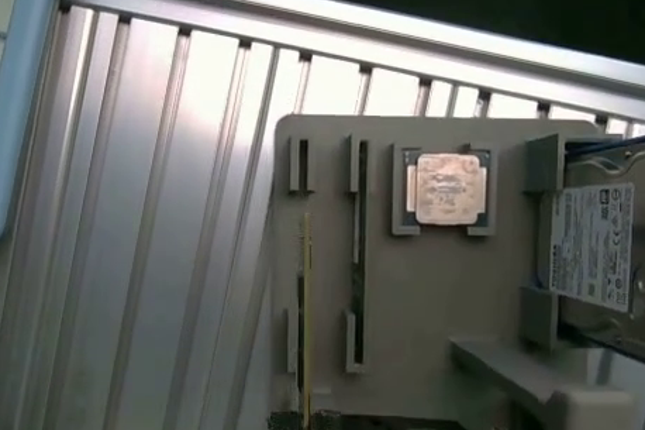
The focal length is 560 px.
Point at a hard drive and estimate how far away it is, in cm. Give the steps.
Pixel: (628, 234)
Edges: (628, 140), (628, 354)
Span in the image = 354 - 140 = 214 px
True span ≈ 10.4 cm
Depth = focal length × true span / span in the image = 560 × 10.4 / 214 = 27.2 cm
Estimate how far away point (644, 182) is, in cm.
25.1
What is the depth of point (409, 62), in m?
0.359
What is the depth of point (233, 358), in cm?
36.5
